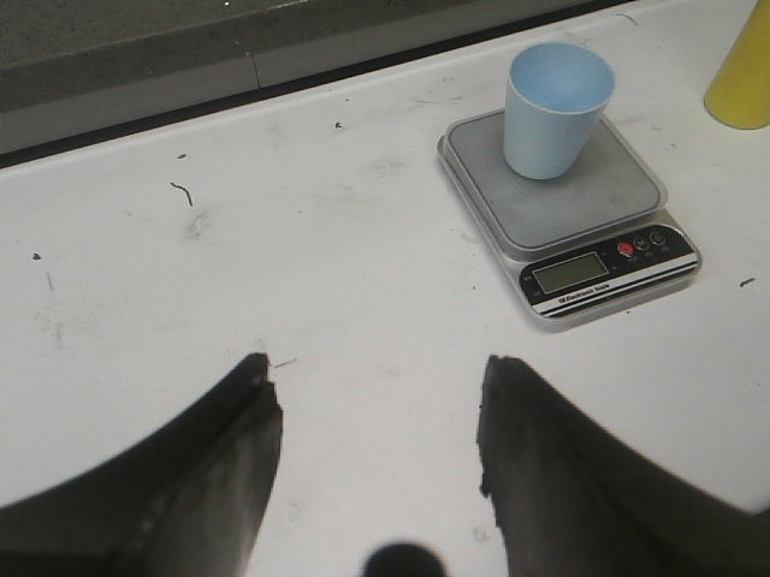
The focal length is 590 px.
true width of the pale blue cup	67 mm
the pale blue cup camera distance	462 mm
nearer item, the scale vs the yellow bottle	The scale
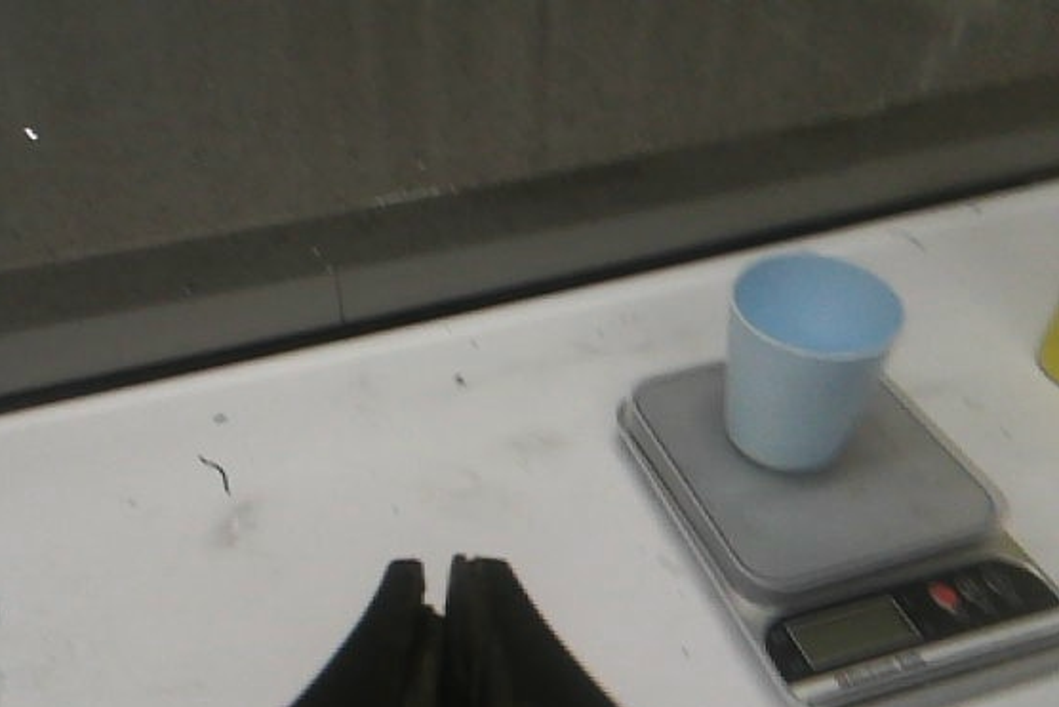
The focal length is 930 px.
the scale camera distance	430 mm
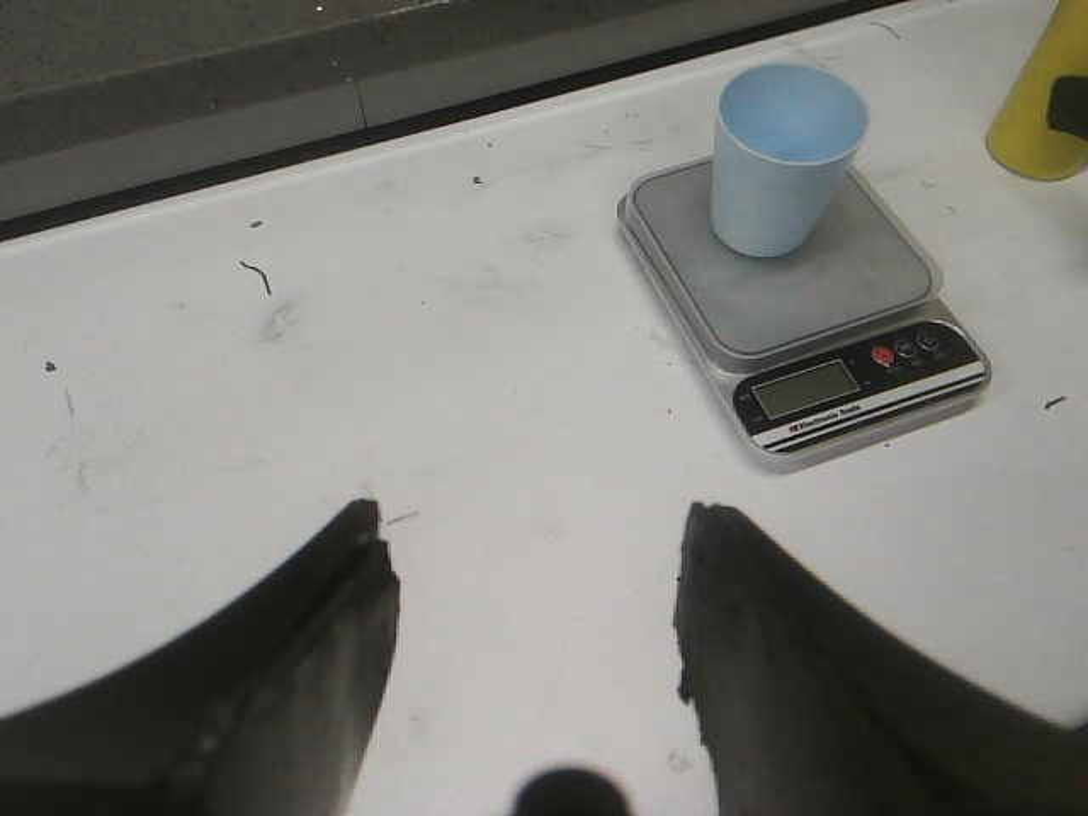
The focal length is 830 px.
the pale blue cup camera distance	460 mm
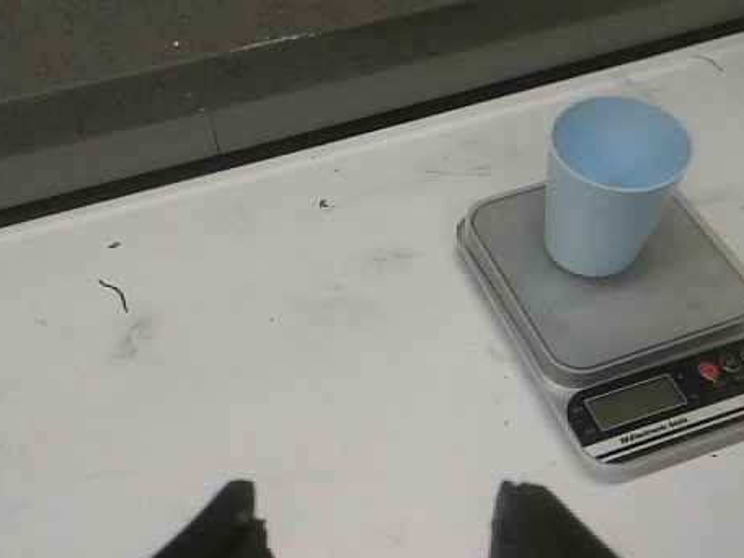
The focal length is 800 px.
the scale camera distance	464 mm
